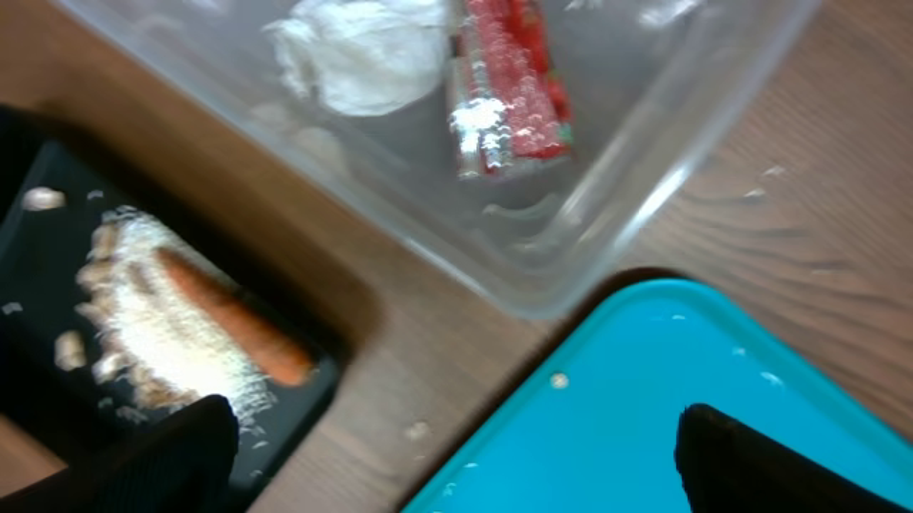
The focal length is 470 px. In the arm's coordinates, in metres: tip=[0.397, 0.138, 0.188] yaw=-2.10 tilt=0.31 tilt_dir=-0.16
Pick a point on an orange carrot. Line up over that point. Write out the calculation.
Orange carrot: at (274, 351)
Going straight down, the gripper lands at: (492, 263)
Error right in the image ≈ -0.130 m
Error up in the image ≈ -0.055 m
Image right, in the arm's axes = (cos(yaw), sin(yaw)) = (cos(-2.10), sin(-2.10)) = (-0.505, -0.863)
Image up, in the arm's axes = (-sin(yaw), cos(yaw)) = (0.863, -0.505)
Move = error right * image right + error up * image up = -0.130 * (-0.505, -0.863) + (-0.055) * (0.863, -0.505) = (0.018, 0.140) m
New position = tip + move = (0.397, 0.138) + (0.018, 0.140) = (0.415, 0.278) m
Length of the move = sqrt(0.018^2 + 0.140^2) = 0.141 m
Lined up before the move (within 0.02 m)? 0.141 >= 0.02, so no
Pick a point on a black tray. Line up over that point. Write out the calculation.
Black tray: at (46, 237)
Going straight down, the gripper lands at: (492, 263)
Error right in the image ≈ -0.308 m
Error up in the image ≈ 0.008 m
Image right, in the arm's axes = (cos(yaw), sin(yaw)) = (cos(-2.10), sin(-2.10)) = (-0.505, -0.863)
Image up, in the arm's axes = (-sin(yaw), cos(yaw)) = (0.863, -0.505)
Move = error right * image right + error up * image up = -0.308 * (-0.505, -0.863) + 0.008 * (0.863, -0.505) = (0.162, 0.262) m
New position = tip + move = (0.397, 0.138) + (0.162, 0.262) = (0.559, 0.400) m
Length of the move = sqrt(0.162^2 + 0.262^2) = 0.308 m
Lined up before the move (within 0.02 m)? 0.308 >= 0.02, so no
